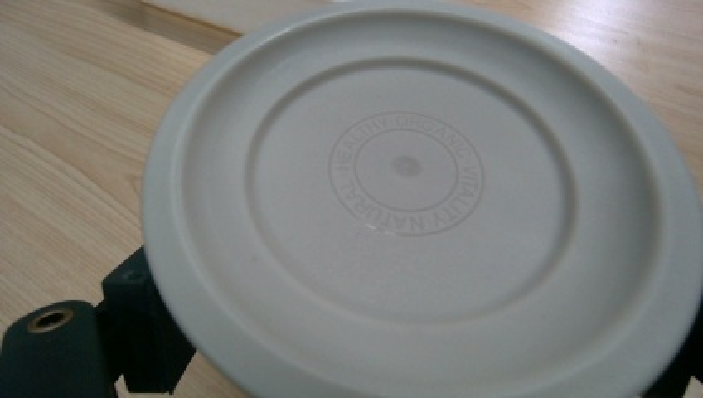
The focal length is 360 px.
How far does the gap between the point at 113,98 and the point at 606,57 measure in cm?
33.0

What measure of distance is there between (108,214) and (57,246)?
2.4cm

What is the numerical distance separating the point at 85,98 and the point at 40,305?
0.447 ft

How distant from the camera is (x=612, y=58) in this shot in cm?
24.9

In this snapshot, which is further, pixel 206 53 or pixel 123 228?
pixel 206 53

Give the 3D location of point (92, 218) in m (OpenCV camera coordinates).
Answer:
(-0.125, 0.009, 0.173)

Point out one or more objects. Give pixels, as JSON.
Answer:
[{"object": "flat embossed lid", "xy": [407, 166]}]

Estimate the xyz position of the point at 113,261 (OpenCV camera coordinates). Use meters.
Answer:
(-0.106, 0.028, 0.160)

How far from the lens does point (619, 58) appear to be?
0.815ft

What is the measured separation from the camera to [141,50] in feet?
0.835

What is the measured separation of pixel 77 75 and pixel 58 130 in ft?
0.174

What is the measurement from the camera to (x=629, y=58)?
0.248 meters

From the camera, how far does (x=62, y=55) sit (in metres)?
0.251

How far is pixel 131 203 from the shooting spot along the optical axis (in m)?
0.178

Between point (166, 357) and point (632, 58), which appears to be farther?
point (632, 58)

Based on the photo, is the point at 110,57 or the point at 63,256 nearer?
the point at 63,256

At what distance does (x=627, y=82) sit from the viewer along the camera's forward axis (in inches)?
9.21

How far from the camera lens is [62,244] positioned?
0.165m
